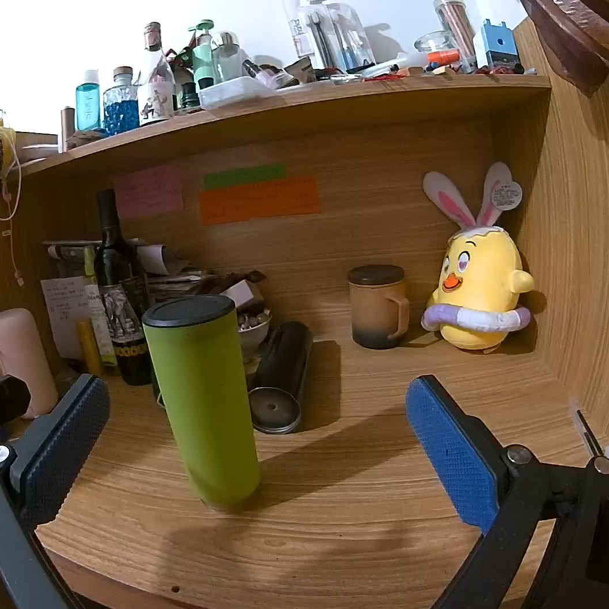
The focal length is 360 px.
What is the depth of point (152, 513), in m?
0.255
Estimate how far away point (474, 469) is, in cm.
6.4
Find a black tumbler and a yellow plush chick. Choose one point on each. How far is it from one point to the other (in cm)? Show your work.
Black tumbler: at (277, 386), depth ~ 35.5 cm
Yellow plush chick: at (484, 278), depth ~ 39.3 cm
Offset across the image ~ 29.8 cm
Depth offset = 39.3 - 35.5 = 3.8 cm
Distance = sqrt(offset across the image**2 + depth offset**2) = sqrt(29.8**2 + 3.8**2) = 30.0 cm
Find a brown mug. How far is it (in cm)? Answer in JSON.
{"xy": [375, 285], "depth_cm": 48.9}
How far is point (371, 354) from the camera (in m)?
0.509
